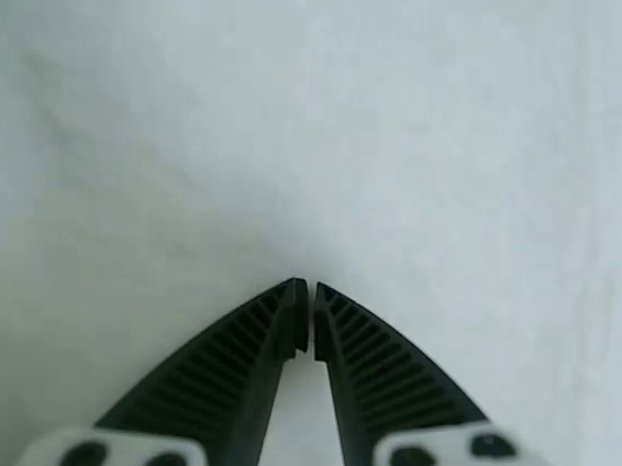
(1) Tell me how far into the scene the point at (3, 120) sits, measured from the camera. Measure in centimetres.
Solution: About 12.0 cm
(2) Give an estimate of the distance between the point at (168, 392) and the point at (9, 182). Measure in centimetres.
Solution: About 7.2 cm
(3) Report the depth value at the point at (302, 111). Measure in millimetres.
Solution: About 119 mm
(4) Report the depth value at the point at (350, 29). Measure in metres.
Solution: About 0.115 m
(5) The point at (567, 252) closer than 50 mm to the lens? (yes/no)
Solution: No
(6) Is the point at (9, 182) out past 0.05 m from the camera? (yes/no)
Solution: Yes
